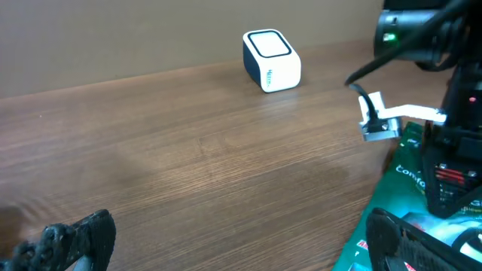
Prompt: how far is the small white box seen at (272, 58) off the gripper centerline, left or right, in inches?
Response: right: 2.2 inches

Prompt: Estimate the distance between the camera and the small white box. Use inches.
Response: around 18.3 inches

